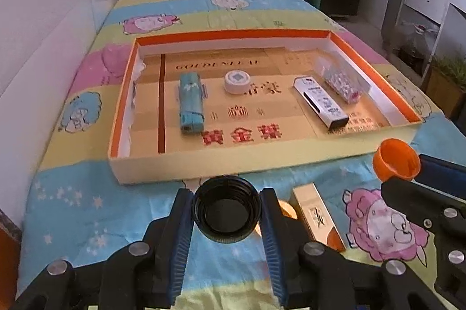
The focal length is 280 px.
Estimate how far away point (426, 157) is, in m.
0.135
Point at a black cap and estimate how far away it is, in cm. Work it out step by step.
Location: (226, 203)
Edge pixels: (226, 175), (226, 243)
Apparent size = 243 - 175 = 68 px
Actual size: about 3.1 cm
Depth = focal length * actual size / apparent size = 280 * 3.1 / 68 = 12.8 cm
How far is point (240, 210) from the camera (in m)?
0.120
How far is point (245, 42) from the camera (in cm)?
38.9
